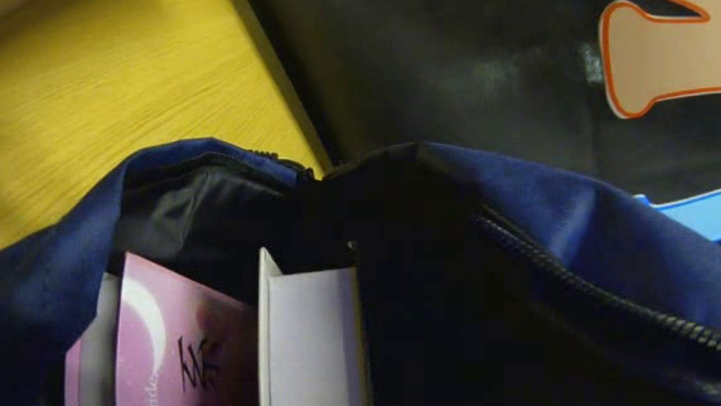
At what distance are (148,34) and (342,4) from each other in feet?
0.594

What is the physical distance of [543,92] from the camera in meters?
0.355

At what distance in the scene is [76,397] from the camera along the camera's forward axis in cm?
8.5

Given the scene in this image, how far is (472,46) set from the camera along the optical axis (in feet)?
1.104

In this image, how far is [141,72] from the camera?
0.216 m

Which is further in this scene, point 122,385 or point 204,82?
point 204,82

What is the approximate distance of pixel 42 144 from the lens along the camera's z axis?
0.141 meters

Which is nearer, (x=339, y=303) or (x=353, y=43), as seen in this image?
(x=339, y=303)

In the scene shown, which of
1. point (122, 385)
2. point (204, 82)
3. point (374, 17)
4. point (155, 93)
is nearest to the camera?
point (122, 385)

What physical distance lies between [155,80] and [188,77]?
0.125 feet

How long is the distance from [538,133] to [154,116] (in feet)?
1.162

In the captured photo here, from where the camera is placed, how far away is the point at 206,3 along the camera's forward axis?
29.9 centimetres

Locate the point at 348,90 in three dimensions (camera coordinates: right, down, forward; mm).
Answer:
(-11, -131, 397)

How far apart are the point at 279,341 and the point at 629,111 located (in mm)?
412

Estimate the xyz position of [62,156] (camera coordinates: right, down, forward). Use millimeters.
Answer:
(-139, -28, 151)

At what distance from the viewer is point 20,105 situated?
130mm

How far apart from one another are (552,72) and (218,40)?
0.304m

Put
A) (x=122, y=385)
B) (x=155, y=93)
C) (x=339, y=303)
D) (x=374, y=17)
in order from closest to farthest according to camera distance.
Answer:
(x=122, y=385) → (x=339, y=303) → (x=155, y=93) → (x=374, y=17)

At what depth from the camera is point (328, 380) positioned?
0.351ft

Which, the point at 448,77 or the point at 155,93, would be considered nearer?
the point at 155,93

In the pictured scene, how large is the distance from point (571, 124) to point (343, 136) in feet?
0.812

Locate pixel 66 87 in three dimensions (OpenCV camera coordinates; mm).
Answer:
(-146, -71, 157)

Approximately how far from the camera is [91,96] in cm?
17.4
